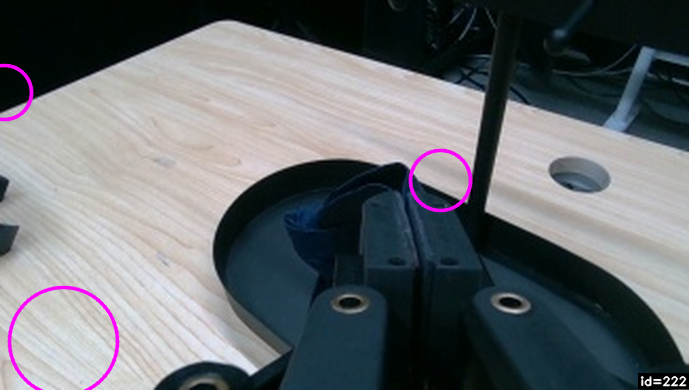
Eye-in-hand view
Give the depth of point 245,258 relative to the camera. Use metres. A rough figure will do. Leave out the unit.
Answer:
0.33
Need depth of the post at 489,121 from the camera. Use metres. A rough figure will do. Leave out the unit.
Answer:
0.25
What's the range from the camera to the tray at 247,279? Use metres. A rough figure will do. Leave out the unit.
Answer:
0.32
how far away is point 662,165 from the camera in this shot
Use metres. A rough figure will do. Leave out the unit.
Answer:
0.38
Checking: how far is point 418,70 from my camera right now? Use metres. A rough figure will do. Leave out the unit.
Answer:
1.69
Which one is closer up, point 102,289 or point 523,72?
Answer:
point 102,289
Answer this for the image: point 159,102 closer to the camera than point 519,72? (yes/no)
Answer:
yes
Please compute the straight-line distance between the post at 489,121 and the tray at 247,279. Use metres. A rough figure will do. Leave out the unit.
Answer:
0.19
